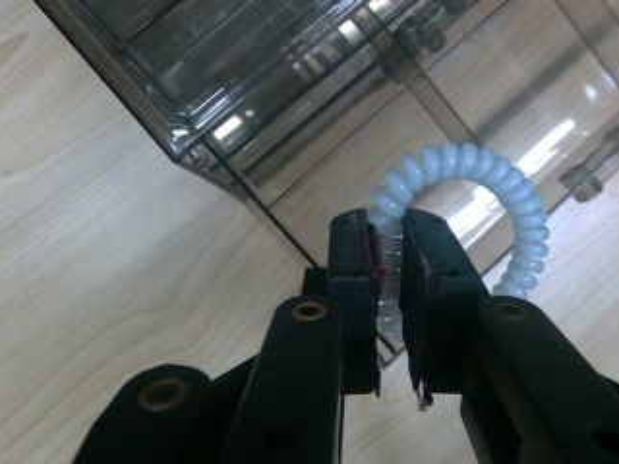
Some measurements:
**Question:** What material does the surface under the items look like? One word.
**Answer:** Wood

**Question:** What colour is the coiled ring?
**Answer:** Pale blue

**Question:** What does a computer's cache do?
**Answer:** It keeps frequently used data close at hand so it can be accessed faster.

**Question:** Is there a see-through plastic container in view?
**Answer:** Yes, there is.

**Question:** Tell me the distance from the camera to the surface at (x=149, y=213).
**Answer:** around 23.4 cm

